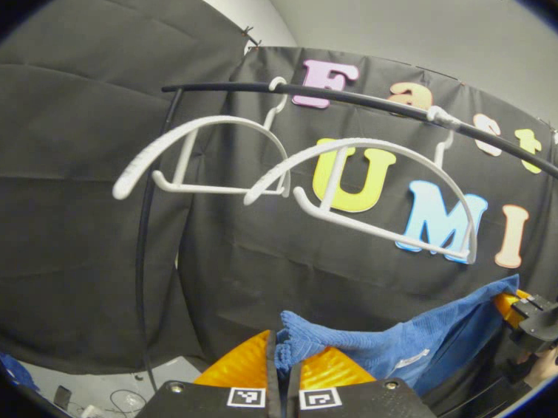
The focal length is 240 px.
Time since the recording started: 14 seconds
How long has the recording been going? 14 seconds.
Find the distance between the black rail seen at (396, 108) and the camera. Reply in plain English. The camera is separated from the black rail seen at (396, 108) by 0.249 m.
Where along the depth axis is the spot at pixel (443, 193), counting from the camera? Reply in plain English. The distance from the camera to the spot at pixel (443, 193) comes out to 0.780 m.
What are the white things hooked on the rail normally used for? Hanging up clothes.
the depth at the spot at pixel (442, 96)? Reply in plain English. The camera depth at the spot at pixel (442, 96) is 0.792 m.
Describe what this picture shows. Two white hangers hang from a black rail in front of a dark cloth backdrop with colourful letters, while grippers hold a blue cloth below.
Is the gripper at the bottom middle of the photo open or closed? Closed, on the blue cloth.
